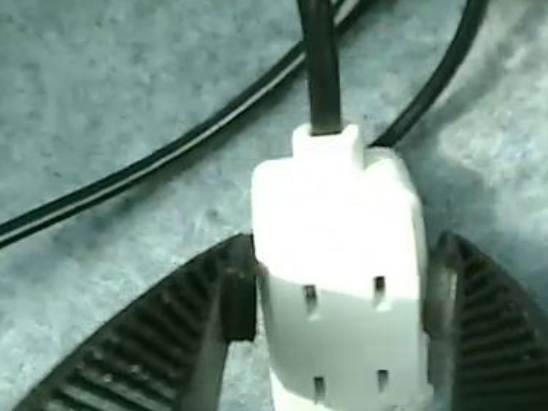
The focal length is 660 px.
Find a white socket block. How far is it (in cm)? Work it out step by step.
Location: (340, 245)
Opposite edges: (261, 278), (425, 258)
Span in the image = sqrt((425 - 261)**2 + (278 - 258)**2) = 165 px
Actual span ~ 2.9 cm
Depth = focal length * actual span / span in the image = 660 * 2.9 / 165 = 11.6 cm
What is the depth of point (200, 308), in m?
0.100
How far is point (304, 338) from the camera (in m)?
0.116
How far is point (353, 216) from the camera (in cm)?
11.1
